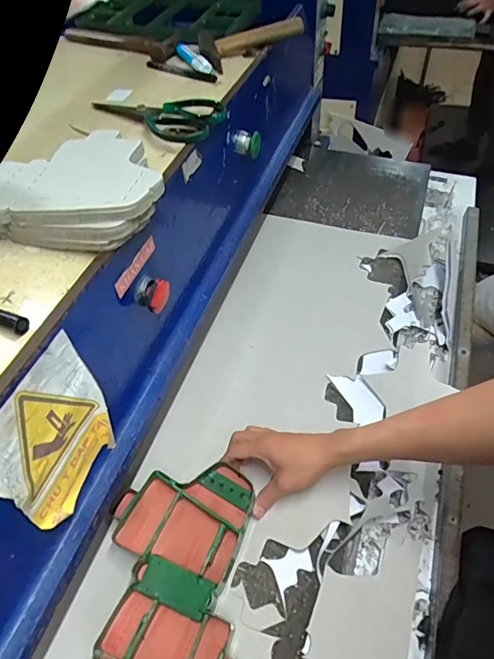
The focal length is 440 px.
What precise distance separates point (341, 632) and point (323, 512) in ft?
0.415

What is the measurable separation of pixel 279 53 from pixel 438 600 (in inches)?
32.62

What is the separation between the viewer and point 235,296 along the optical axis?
79.4 centimetres

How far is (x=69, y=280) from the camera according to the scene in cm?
40.9

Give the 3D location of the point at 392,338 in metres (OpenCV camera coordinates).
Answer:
(0.239, 0.015, 0.727)

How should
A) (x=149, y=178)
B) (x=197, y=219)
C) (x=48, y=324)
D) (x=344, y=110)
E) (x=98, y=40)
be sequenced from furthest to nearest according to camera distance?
(x=344, y=110) > (x=98, y=40) > (x=197, y=219) > (x=149, y=178) > (x=48, y=324)

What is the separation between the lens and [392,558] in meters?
0.546

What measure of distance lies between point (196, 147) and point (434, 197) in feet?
2.290

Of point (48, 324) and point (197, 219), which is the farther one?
point (197, 219)

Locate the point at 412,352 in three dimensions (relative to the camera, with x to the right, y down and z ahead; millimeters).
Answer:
(266, 37, 713)

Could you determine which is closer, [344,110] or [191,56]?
[191,56]

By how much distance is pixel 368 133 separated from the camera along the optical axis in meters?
1.672

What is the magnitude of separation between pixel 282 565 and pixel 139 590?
0.555ft

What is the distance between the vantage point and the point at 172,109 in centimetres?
56.6

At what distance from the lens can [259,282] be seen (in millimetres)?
813

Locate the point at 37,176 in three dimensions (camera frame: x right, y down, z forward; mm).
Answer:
(-212, -155, 450)

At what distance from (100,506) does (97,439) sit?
7.0 cm

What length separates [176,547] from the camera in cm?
53.3

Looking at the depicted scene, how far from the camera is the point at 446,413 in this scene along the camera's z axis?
1.534 ft

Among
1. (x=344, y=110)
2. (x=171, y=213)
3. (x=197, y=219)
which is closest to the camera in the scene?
(x=171, y=213)

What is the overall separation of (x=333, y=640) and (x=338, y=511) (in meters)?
0.136

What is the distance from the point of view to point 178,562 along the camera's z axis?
523mm

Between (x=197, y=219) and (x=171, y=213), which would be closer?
(x=171, y=213)
